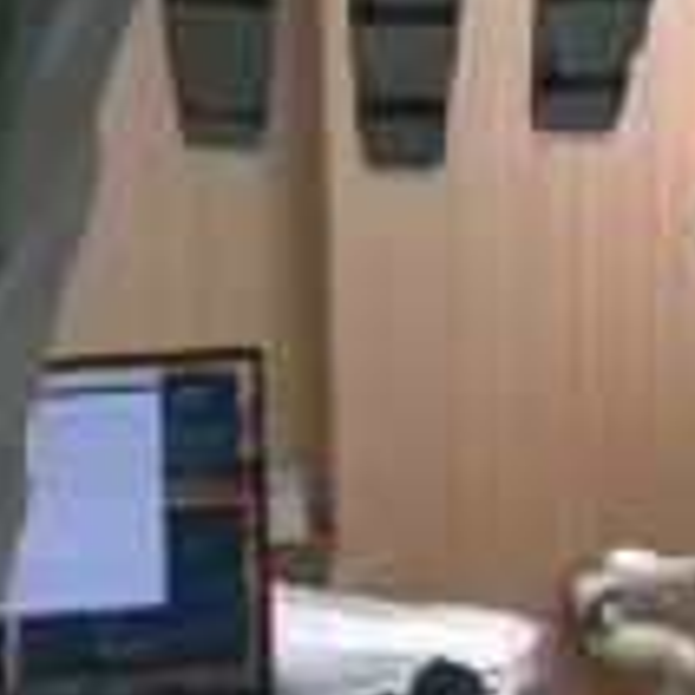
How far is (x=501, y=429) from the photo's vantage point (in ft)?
8.90

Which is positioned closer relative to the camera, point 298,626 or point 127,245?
point 298,626

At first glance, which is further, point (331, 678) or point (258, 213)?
point (258, 213)

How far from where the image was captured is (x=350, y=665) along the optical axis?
3.691ft

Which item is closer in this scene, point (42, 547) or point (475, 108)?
point (42, 547)

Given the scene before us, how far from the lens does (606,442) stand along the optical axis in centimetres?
279.9

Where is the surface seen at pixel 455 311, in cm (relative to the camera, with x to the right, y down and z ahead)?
(32.0, -7.8, 268.5)

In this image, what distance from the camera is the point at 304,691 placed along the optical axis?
112.1cm

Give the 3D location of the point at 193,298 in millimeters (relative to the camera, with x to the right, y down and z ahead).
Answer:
(-458, -107, 2695)

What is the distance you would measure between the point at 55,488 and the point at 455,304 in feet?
5.83

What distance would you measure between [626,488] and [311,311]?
1.07 m

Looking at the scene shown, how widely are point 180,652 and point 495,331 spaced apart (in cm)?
182.0

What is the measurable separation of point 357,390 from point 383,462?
177 mm

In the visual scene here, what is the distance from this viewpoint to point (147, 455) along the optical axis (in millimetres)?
1062

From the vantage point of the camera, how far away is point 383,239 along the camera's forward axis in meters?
2.64

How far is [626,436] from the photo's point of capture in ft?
9.25

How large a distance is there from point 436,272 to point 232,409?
5.453 feet

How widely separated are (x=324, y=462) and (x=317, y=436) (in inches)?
2.72

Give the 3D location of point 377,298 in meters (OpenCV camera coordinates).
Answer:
(0.085, -0.104, 2.632)

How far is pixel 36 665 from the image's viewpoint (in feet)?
3.36

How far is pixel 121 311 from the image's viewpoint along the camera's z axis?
2.65 meters
